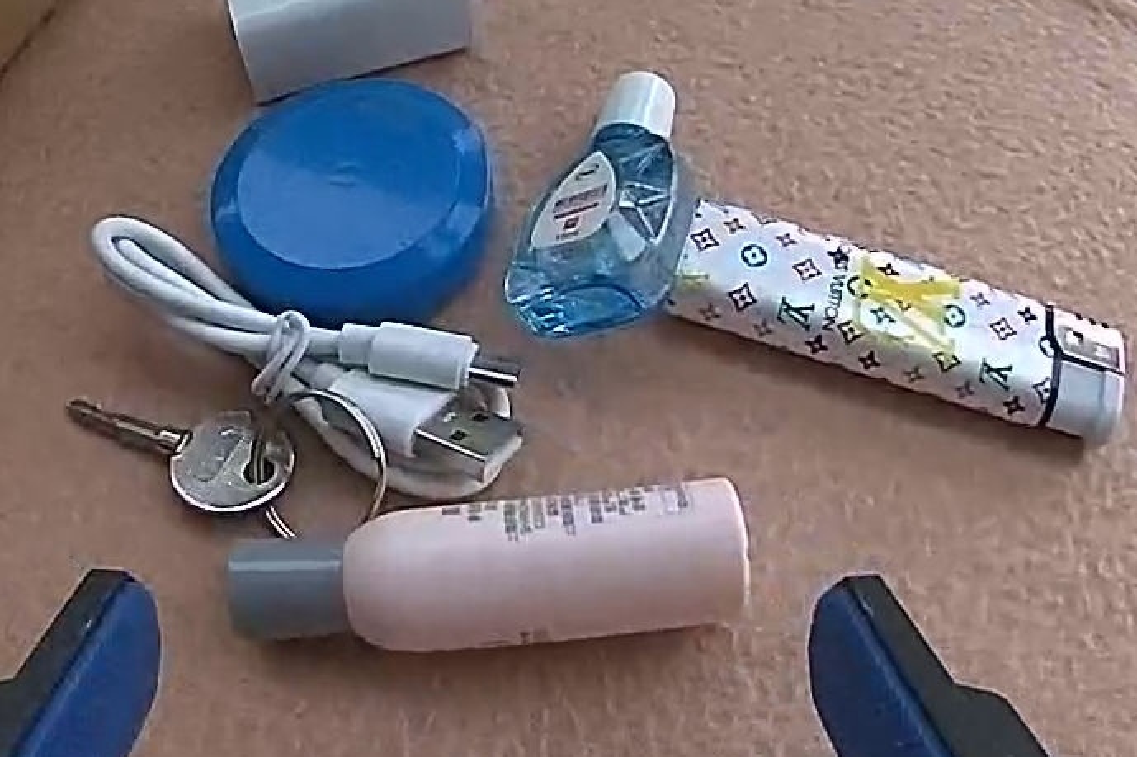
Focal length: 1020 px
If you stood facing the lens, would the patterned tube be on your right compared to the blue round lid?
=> no
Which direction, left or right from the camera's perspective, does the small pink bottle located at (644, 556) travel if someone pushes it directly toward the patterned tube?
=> right
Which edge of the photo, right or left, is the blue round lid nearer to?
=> left
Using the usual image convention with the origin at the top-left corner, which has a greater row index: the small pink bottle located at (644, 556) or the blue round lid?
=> the small pink bottle
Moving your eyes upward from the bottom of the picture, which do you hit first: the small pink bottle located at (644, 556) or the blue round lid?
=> the small pink bottle
